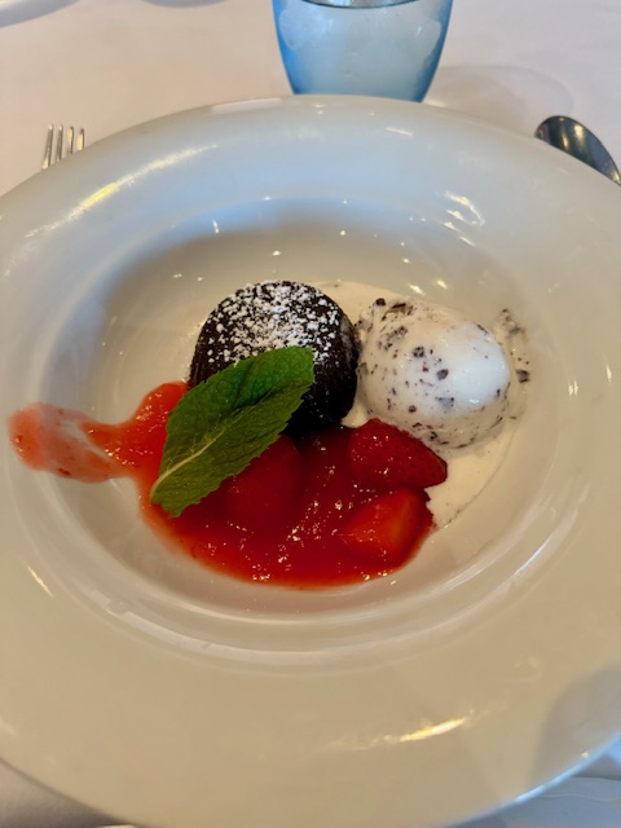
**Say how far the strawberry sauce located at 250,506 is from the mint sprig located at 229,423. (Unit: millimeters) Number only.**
30

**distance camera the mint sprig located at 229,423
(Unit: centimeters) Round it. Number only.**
34

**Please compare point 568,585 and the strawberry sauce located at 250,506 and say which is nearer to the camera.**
point 568,585

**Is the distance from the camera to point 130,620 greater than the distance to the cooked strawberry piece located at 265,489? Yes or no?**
No.

